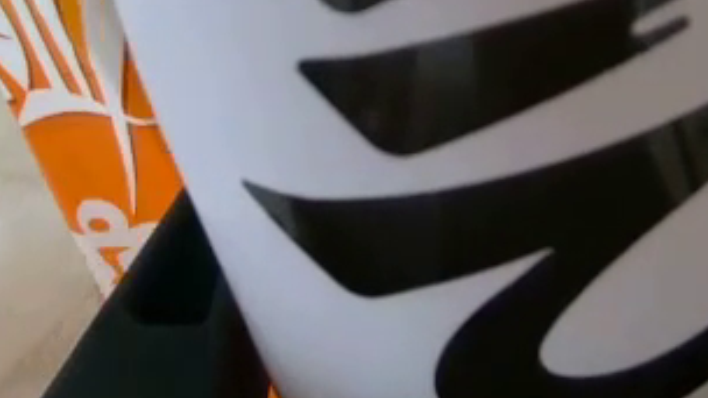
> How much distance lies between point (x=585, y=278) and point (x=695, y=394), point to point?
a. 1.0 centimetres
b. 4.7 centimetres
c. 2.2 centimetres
c. 2.2 centimetres
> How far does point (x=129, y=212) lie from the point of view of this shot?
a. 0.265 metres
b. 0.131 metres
b. 0.131 metres
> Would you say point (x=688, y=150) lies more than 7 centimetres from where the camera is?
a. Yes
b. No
b. No
